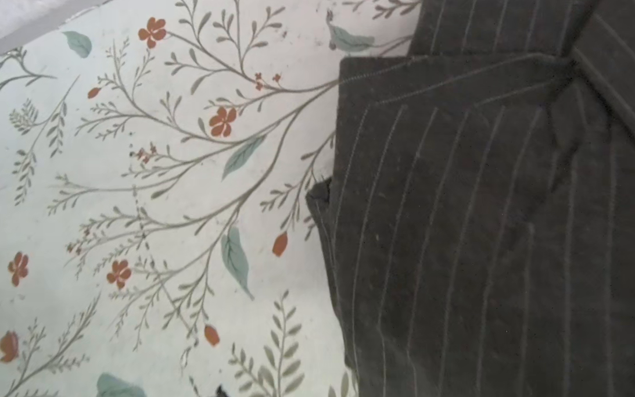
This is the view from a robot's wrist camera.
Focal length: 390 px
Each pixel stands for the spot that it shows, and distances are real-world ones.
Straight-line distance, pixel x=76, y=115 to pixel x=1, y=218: 74 mm.
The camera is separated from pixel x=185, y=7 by 235 mm.
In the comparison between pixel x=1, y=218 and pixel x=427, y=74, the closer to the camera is pixel x=427, y=74.
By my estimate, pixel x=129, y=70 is 243 mm from the camera.
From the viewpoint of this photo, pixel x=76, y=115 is 254 mm away.
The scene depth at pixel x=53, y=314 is 232 mm.
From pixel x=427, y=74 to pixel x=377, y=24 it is 49 mm.
